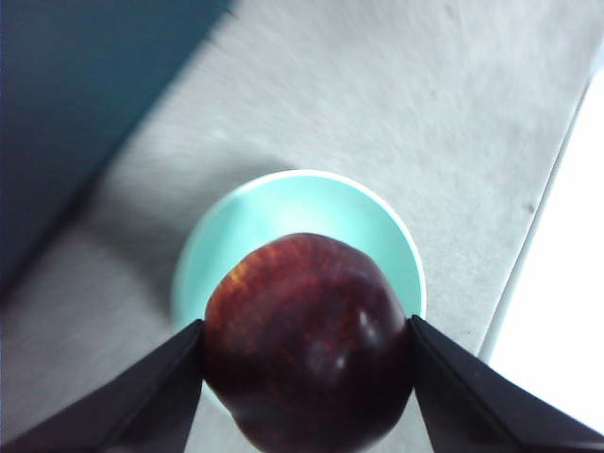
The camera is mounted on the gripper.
Find the depth of the teal bowl at (282, 213). Use centimeters. Use a full sentence.
The camera depth at the teal bowl at (282, 213) is 25.3 centimeters.
In this image, which is closer: the plum at (307, 343) or the point at (180, 89)? Use a full sentence.
Of the plum at (307, 343) and the point at (180, 89), the camera is closer to the plum at (307, 343).
How far from the camera would you say the point at (294, 131) is in centimeters? Use a full sentence.
The distance between the camera and the point at (294, 131) comes out to 28.1 centimeters.
Calculate the distance from the plum at (307, 343) to the teal bowl at (282, 213). Use centimeters. Use a full sentence.
Taking depth into account, the plum at (307, 343) and the teal bowl at (282, 213) are 16.0 centimeters apart.
